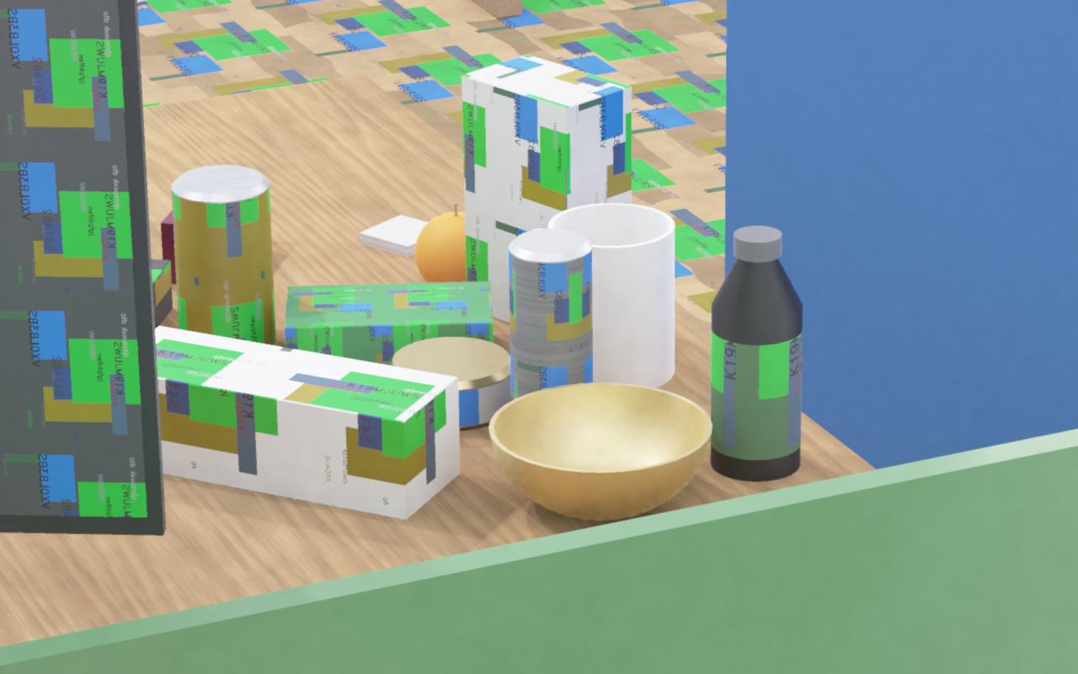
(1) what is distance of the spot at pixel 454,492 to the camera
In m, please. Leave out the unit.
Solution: 2.37
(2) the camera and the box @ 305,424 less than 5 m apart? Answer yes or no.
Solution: Yes.
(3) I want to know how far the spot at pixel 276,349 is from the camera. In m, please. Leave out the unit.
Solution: 2.42
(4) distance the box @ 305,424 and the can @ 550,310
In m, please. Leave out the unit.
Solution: 0.18
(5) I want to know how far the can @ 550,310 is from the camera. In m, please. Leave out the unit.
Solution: 2.39
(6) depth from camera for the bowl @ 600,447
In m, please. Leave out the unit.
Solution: 2.40
